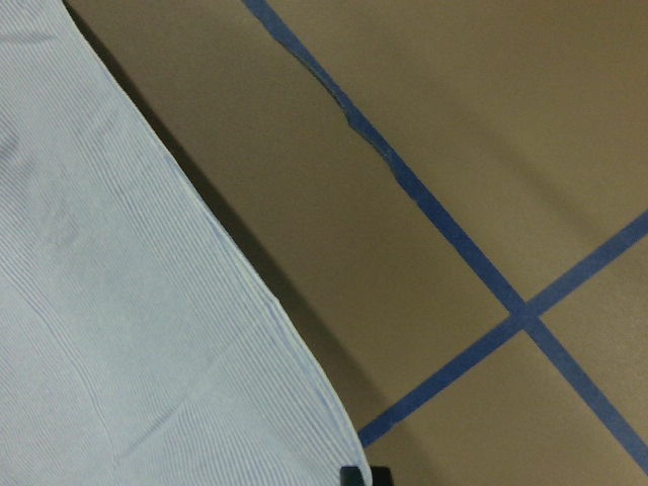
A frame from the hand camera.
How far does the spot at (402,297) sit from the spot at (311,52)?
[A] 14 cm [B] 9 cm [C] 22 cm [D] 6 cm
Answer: A
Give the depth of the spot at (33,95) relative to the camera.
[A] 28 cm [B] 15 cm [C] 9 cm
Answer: A
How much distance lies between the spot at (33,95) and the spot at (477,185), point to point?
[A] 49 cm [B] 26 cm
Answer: B
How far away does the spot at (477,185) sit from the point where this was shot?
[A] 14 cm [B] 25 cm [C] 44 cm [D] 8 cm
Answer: B
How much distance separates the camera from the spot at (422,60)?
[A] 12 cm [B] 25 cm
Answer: B
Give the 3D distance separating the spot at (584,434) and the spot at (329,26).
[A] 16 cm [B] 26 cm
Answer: B
